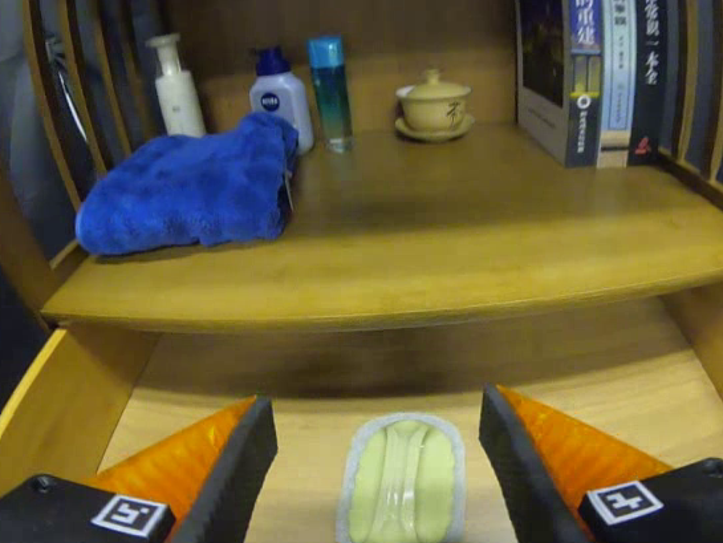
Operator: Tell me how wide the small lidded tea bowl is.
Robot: 3.0in
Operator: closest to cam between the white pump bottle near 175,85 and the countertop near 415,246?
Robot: the countertop
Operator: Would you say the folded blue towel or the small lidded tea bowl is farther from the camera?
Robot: the small lidded tea bowl
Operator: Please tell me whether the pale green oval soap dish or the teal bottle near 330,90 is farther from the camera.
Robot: the teal bottle
